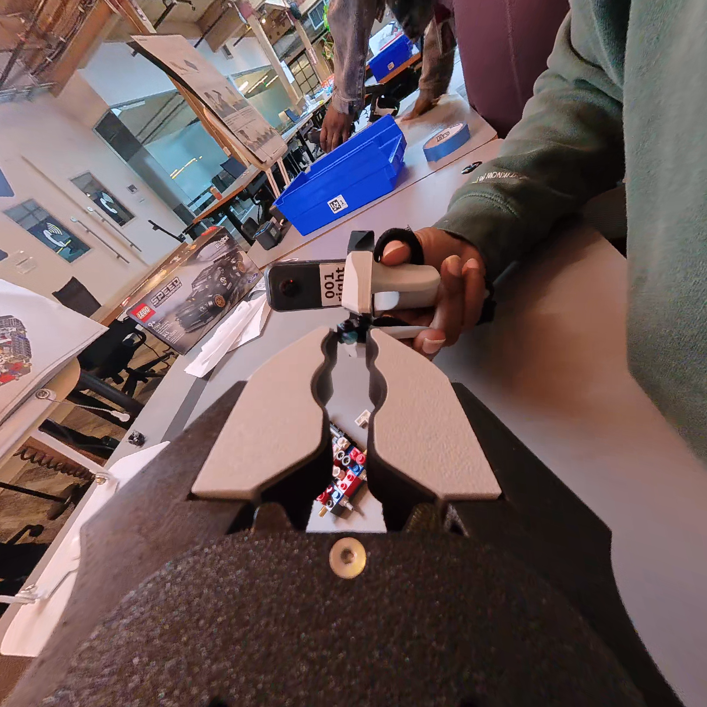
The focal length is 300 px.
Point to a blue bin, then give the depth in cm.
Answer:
(344, 179), 63.9 cm

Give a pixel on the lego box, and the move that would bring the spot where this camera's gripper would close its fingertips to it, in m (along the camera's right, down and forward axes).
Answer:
[191,294], offset (-0.346, -0.116, 0.492)

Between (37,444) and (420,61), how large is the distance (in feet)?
10.55

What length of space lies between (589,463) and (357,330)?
15.7 centimetres

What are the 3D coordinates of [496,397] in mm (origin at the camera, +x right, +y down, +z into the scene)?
(109, 34, 227)

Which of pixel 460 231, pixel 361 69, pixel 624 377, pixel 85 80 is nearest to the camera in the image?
pixel 624 377

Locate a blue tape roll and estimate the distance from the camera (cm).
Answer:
(445, 141), 59.2 cm

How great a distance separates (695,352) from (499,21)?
648 millimetres

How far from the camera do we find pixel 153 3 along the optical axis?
4.64m

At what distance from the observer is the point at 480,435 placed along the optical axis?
0.08 m

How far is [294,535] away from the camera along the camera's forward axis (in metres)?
0.05

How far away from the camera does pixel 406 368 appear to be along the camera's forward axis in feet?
0.33

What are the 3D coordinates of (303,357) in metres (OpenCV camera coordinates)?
(-0.017, 0.001, 0.104)

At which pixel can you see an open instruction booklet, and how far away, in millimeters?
[23, 344], 338 millimeters

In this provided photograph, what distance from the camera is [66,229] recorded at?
4179mm

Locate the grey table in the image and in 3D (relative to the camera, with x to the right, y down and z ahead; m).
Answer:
(535,440), at (0.119, 0.057, 0.194)

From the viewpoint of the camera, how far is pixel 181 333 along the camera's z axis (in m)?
0.65

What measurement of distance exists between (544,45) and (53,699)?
76.5cm

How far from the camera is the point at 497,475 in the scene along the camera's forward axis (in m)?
0.07

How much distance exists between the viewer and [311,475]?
0.228 feet

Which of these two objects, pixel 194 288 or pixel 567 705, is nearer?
pixel 567 705

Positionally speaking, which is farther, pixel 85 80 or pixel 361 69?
pixel 85 80
